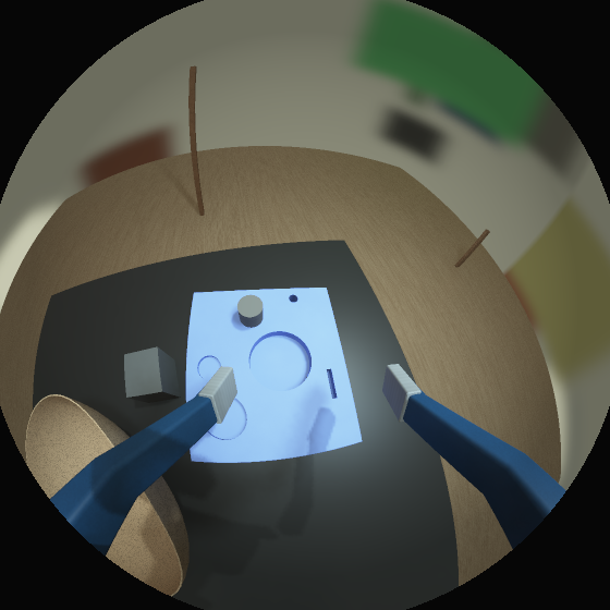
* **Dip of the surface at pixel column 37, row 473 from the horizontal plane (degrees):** 85
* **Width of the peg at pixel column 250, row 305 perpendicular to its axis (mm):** 22
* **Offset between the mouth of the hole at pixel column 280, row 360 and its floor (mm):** 10
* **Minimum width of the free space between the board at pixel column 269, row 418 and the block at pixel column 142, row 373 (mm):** 13
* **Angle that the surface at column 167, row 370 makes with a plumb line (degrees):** 0
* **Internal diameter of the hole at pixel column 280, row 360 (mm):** 52
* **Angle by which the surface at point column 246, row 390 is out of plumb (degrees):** 90
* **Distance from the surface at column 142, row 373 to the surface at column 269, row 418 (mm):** 107
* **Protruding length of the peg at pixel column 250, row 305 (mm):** 19
